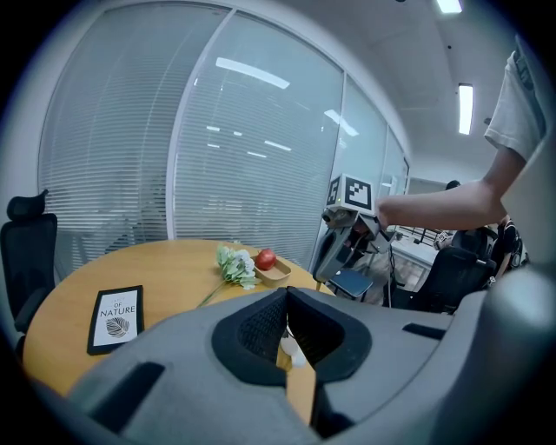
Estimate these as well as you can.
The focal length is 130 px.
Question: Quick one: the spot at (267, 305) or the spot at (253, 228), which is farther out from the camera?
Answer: the spot at (253, 228)

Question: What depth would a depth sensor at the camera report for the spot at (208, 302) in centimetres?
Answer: roughly 30.3 centimetres

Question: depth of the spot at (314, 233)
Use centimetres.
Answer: roughly 111.4 centimetres

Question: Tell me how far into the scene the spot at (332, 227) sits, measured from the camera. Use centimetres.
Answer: roughly 25.3 centimetres

